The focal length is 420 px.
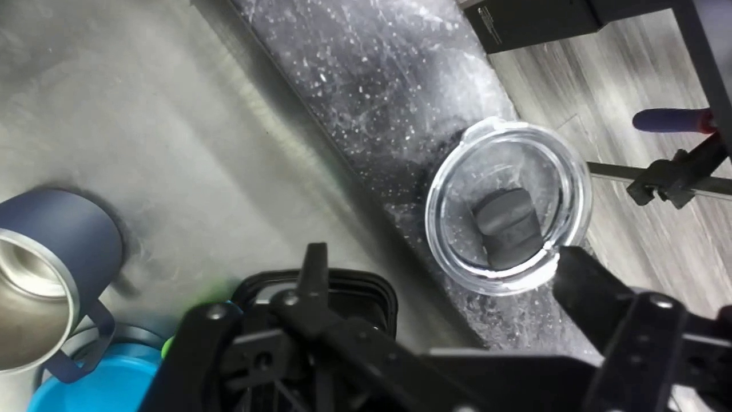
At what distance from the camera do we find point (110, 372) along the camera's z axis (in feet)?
1.127

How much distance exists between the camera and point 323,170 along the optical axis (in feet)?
1.108

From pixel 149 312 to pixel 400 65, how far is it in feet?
0.950

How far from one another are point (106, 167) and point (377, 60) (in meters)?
0.234

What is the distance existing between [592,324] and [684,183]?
0.962 ft

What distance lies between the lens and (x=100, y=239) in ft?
0.998

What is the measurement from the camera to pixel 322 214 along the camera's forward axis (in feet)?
1.155

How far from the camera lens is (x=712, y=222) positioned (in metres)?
1.446

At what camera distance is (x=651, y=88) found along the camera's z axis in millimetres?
1266

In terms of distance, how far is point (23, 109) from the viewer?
0.291 m

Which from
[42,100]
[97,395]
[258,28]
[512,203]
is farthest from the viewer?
[97,395]

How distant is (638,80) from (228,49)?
133.8cm

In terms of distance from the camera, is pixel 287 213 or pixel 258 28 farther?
pixel 287 213

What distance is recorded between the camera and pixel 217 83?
310mm

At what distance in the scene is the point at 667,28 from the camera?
1234mm

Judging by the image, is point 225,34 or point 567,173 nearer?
point 567,173

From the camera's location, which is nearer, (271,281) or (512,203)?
(512,203)

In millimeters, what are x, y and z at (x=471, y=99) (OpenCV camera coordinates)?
(52, -53, 205)

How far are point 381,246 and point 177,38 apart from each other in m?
0.225

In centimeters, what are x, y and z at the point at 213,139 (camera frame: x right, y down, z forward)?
(-11.6, -5.2, 32.0)

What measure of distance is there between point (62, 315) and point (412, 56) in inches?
10.98

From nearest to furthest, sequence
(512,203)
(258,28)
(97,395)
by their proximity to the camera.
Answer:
(258,28) → (512,203) → (97,395)

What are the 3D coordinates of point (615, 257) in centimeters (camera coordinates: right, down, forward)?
(81.1, 16.2, 136.4)
